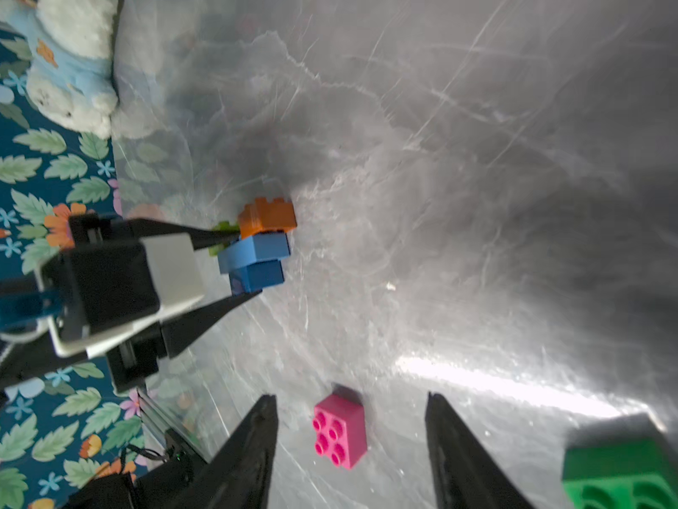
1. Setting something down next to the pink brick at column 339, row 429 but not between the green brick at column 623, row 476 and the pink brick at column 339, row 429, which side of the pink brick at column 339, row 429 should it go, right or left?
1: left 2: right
1
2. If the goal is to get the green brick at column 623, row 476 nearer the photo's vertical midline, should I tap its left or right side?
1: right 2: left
1
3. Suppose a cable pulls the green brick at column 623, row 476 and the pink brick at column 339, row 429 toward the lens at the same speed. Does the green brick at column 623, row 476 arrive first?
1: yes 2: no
1
